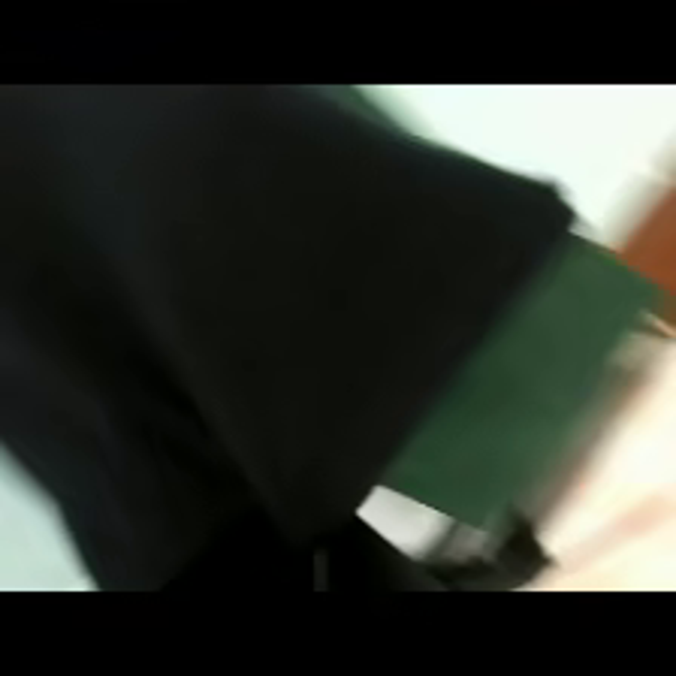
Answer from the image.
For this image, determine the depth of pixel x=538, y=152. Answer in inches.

16.7 inches.

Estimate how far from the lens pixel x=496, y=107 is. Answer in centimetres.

41.6 centimetres.

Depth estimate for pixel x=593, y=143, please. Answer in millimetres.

425 millimetres.

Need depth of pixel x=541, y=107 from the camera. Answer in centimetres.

41.8 centimetres.

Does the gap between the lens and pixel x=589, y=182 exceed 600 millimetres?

No.

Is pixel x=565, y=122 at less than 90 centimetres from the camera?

Yes.

